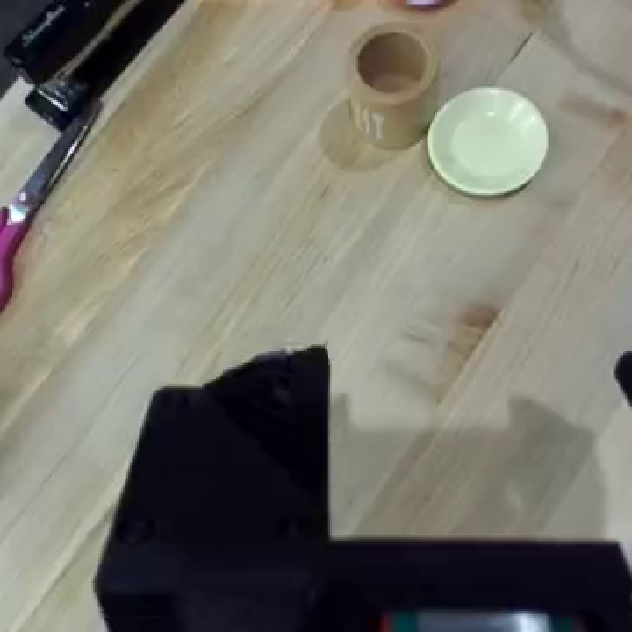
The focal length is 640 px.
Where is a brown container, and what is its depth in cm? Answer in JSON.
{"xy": [392, 62], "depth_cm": 42.5}
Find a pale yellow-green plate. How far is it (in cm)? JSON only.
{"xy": [488, 134], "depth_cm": 43.7}
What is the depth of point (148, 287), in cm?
44.4
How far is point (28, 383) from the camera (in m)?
0.437
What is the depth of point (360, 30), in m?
0.474
